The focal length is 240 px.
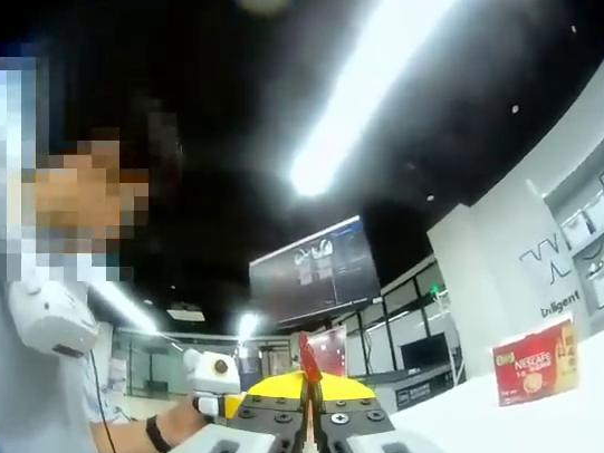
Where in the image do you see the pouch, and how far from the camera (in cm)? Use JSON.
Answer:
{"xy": [308, 358], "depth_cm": 9.1}

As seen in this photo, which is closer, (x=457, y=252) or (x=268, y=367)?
(x=457, y=252)

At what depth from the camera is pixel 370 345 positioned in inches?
180.54

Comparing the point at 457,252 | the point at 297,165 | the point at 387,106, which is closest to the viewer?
the point at 387,106

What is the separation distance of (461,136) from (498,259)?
148.2cm

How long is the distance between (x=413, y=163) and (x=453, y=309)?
5.921 feet

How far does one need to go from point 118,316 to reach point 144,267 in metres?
2.618

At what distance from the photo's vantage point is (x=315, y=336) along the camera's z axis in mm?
903

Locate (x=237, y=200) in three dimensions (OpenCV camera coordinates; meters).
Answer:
(-0.674, -0.286, 2.400)

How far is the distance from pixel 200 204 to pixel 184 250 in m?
0.933

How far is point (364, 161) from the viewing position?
2.111 m

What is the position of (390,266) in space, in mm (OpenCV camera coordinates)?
(1507, 652, 3790)

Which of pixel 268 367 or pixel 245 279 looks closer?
pixel 245 279

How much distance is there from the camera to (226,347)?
16.289ft

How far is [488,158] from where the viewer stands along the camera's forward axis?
1.949m

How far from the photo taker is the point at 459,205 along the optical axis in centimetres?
256.6

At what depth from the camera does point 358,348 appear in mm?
4796

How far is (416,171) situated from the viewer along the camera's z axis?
2.192 m
